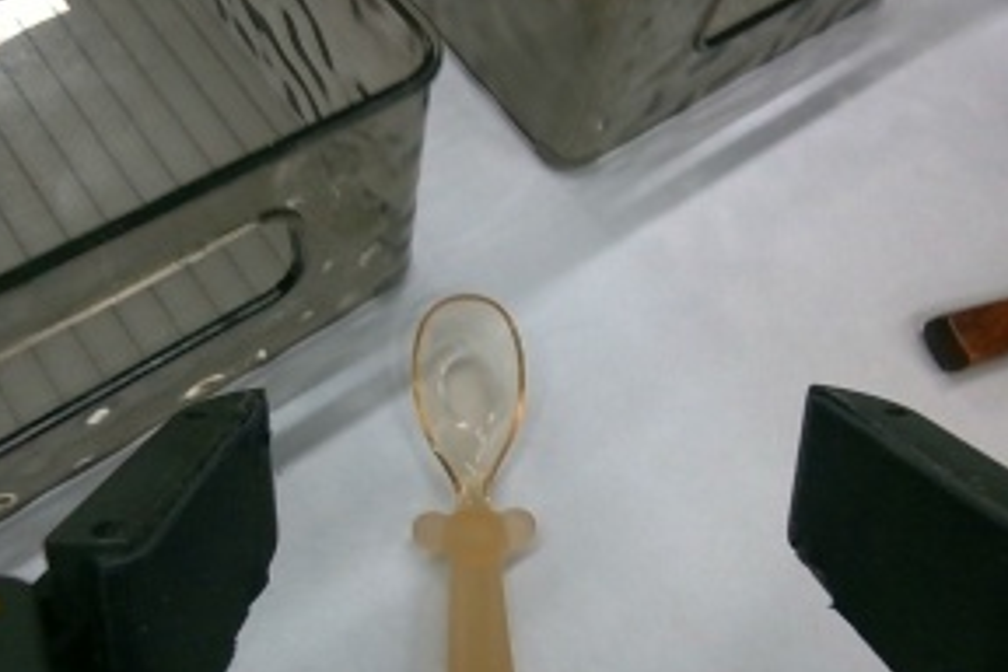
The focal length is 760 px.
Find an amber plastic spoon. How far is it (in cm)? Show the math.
Location: (481, 540)
Edges: (421, 549), (530, 546)
Span in pixels = √((530 - 421)² + (549 - 546)²) = 109 px
Actual span ≈ 2.6 cm
Distance = focal length · actual span / span in pixels = 760 · 2.6 / 109 = 18.1 cm
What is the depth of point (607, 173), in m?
0.221
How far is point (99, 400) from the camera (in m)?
0.149
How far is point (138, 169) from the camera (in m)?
0.202
